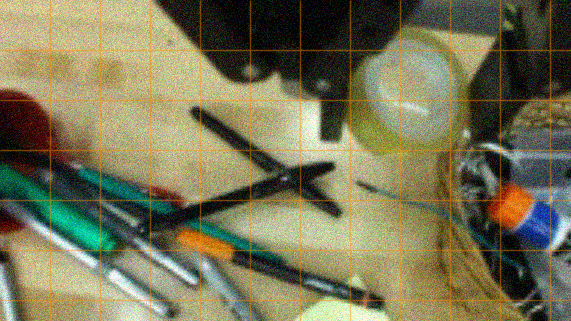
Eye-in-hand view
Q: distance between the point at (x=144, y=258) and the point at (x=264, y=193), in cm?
9.7cm
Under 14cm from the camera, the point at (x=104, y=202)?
No
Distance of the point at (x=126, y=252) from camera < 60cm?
Yes
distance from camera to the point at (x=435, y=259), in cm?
34.0cm
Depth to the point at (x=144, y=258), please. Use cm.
33.8cm
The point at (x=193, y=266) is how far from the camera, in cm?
33.8cm
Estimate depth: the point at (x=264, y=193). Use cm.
33.9cm
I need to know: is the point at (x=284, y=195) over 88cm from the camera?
No
